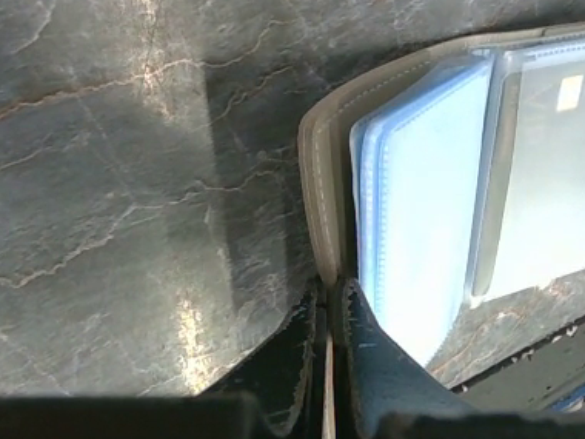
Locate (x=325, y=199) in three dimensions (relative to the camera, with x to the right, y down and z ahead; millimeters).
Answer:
(8, -5, 135)

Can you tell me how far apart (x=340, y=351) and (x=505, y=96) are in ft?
0.337

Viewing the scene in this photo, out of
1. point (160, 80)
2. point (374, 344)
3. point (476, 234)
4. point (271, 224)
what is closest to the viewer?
point (374, 344)

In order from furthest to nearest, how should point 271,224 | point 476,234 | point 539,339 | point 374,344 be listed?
point 539,339 → point 476,234 → point 271,224 → point 374,344

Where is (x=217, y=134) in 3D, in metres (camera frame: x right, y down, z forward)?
(-0.017, -0.020, 0.144)

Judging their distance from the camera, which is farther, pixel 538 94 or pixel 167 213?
pixel 538 94

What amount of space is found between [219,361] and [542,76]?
4.95 inches

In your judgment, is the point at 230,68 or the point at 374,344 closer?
the point at 374,344

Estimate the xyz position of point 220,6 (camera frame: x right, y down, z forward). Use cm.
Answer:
(-1.5, -4.6, 13.0)

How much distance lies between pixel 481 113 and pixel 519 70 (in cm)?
1.7

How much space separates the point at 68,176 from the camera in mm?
131

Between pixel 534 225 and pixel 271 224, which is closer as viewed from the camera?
pixel 271 224

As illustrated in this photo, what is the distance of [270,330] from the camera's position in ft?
0.605

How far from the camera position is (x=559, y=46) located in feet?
0.553

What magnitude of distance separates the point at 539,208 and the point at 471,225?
0.032m

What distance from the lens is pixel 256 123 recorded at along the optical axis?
148 mm

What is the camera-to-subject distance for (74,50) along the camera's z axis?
0.120 meters

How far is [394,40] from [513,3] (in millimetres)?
44

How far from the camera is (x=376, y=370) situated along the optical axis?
8.9 centimetres

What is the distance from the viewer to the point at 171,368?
0.171 meters

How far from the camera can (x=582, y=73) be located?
176 millimetres

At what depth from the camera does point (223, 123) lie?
0.471ft

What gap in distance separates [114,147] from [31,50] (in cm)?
2.6
